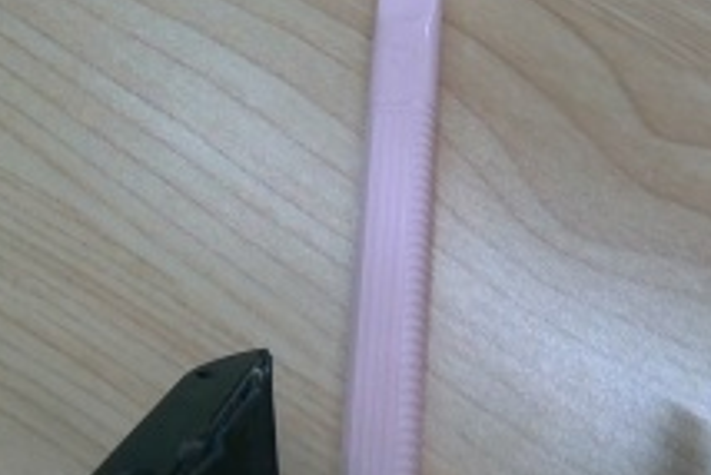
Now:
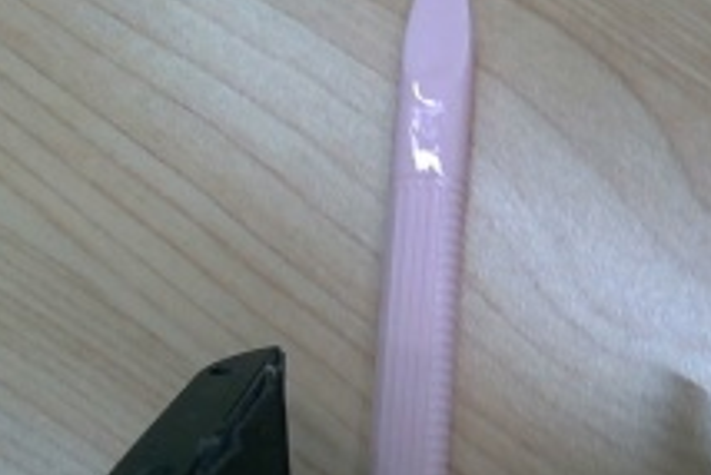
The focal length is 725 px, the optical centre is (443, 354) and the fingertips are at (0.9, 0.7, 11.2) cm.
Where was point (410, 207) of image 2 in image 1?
[385, 132]
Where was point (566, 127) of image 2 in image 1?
[524, 69]
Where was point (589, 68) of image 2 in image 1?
[543, 20]
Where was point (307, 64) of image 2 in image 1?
[291, 24]
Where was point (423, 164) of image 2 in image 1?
[396, 90]
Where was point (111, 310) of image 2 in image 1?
[100, 238]
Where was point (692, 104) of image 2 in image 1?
[638, 48]
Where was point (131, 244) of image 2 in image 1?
[123, 179]
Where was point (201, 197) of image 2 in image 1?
[191, 134]
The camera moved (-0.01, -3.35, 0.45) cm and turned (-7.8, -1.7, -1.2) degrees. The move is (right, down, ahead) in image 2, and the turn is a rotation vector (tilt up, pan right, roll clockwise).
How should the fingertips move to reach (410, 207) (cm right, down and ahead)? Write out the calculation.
In image 1: (385, 132)
Lens distortion: small
Without the rotation = (385, 132) rotated by (7.8, 1.7, 1.2) degrees = (410, 18)
Parallax in y = 18 − 207 = -189 px
Pixels from centre = 18 − 354 = -336 px
Depth = (focal length × move down − pixels from centre × move ahead) ÷ parallax = (725 × (-3.35) − (-336) × 0.45) ÷ (-189) = (-2428.75 − (-151.2)) ÷ (-189) = -2277.55 ÷ (-189) = 12.1 cm
Right of the camera = (x − centre x) × depth ÷ focal length = (410 − 443) × 12.1 ÷ 725 = -0.6 cm
Down from the camera = (y − centre y) × depth ÷ focal length = (207 − 354) × 12.1 ÷ 725 = -2.5 cm
Offset = (right, down, depth) − fingertips = (-0.6, -2.5, 12.1) − (0.9, 0.7, 11.2) = (-1.5, -3.2, 0.9) cm
Between the fingers? no
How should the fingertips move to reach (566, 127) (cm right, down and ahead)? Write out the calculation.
In image 1: (524, 69)
Lens distortion: small
Without the rotation = (524, 69) rotated by (7.8, 1.7, 1.2) degrees = (560, -51)
Parallax in y = -51 − 127 = -178 px
Pixels from centre = -51 − 354 = -405 px
Depth = (focal length × move down − pixels from centre × move ahead) ÷ parallax = (725 × (-3.35) − (-405) × 0.45) ÷ (-178) = (-2428.75 − (-182.25)) ÷ (-178) = -2246.5 ÷ (-178) = 12.6 cm
Right of the camera = (x − centre x) × depth ÷ focal length = (566 − 443) × 12.6 ÷ 725 = 2.1 cm
Down from the camera = (y − centre y) × depth ÷ focal length = (127 − 354) × 12.6 ÷ 725 = -3.9 cm
Offset = (right, down, depth) − fingertips = (2.1, -3.9, 12.6) − (0.9, 0.7, 11.2) = (1.2, -4.6, 1.4) cm
Between the fingers? no
